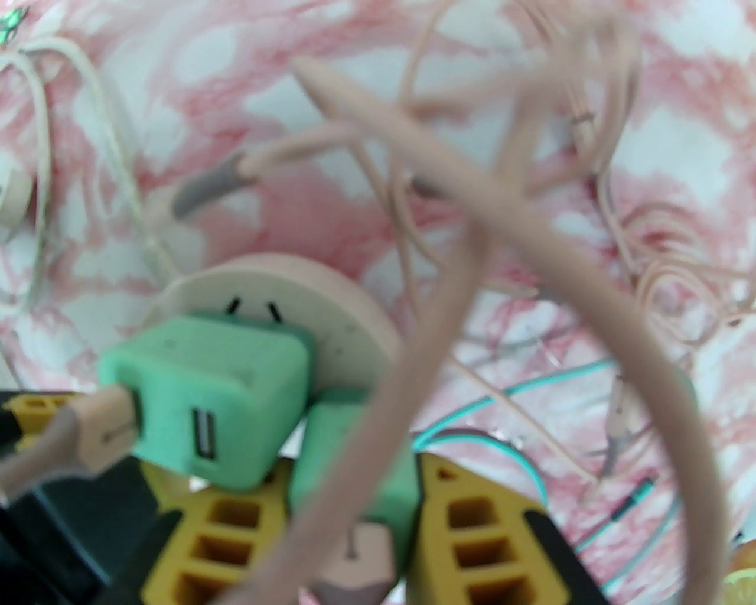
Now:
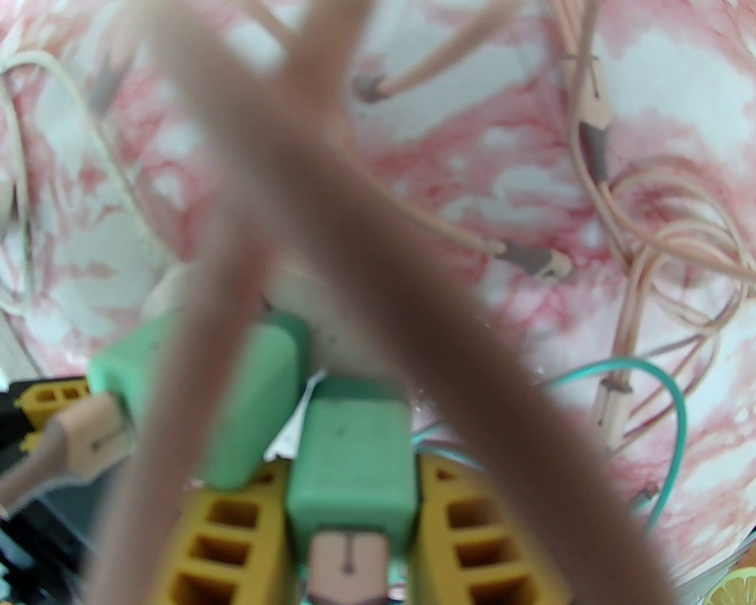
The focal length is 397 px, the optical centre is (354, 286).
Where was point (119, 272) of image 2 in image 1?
[163, 289]
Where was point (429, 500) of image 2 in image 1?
on the gripper
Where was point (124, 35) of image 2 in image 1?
[203, 39]
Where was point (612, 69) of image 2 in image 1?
[630, 137]
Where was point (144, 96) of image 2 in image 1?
[224, 105]
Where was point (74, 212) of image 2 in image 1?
[111, 218]
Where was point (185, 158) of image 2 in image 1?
[269, 174]
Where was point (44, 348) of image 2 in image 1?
[40, 370]
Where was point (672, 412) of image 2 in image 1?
hidden
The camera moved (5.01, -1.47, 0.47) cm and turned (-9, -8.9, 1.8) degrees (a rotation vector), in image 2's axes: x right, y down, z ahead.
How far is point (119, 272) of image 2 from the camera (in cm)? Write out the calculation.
Match in image 1: (163, 289)
Lens distortion: too large to triangulate
Depth by eye: about 15.1 cm
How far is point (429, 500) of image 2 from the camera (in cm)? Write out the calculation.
Match in image 1: it moves with the camera, so can't triangulate
Depth by eye: about 6.6 cm
